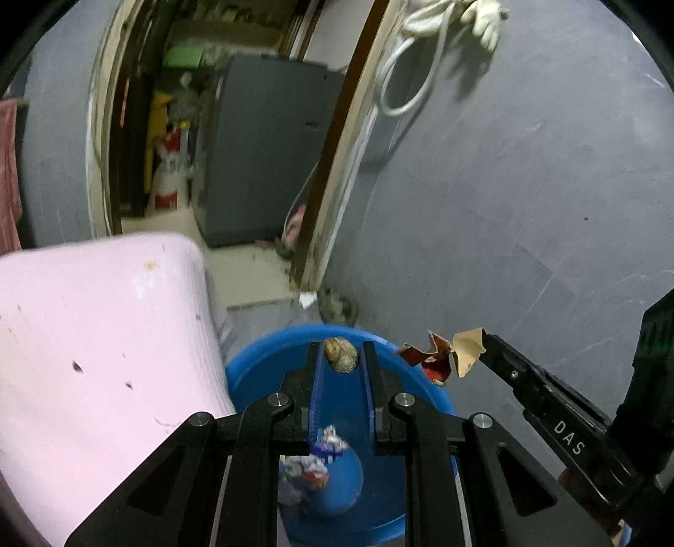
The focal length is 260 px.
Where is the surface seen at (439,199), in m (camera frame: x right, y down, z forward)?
(0.263, -0.219, 0.612)

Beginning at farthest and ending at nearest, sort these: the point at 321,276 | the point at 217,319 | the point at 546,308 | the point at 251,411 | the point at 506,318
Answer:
1. the point at 321,276
2. the point at 506,318
3. the point at 546,308
4. the point at 217,319
5. the point at 251,411

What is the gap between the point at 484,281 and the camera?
539 mm

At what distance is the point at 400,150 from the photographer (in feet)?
2.26

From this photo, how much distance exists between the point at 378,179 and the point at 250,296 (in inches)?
24.14

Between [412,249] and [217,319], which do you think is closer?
[217,319]

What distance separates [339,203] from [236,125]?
1.619ft

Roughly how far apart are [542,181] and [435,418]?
22.31 inches

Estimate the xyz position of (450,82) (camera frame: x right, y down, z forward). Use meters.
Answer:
(0.304, -0.543, 0.492)

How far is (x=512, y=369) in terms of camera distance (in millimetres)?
121

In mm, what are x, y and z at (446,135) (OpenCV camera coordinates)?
(282, -388, 554)

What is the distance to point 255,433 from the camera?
0.06 m

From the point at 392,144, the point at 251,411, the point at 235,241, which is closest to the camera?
the point at 251,411

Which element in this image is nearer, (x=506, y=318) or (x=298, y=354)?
(x=298, y=354)

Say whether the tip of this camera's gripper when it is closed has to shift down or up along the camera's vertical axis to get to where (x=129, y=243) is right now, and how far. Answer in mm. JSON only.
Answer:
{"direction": "up", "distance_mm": 79}

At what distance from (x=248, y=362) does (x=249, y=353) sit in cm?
1.0

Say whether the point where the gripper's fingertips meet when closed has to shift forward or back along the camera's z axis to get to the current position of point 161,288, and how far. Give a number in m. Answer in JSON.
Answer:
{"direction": "forward", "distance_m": 0.053}

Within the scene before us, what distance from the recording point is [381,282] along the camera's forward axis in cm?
83.4

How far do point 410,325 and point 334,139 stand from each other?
62.3 centimetres

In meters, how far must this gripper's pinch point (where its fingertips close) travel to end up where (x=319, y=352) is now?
0.02

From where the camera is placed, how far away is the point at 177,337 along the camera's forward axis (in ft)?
0.51

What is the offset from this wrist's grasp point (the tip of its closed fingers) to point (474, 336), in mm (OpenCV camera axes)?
(87, -1, 17)

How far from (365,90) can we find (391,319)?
70.9cm

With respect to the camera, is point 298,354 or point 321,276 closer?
point 298,354

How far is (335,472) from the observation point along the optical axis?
0.38m

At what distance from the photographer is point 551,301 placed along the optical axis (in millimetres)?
403

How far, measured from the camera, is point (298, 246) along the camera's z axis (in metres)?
0.99
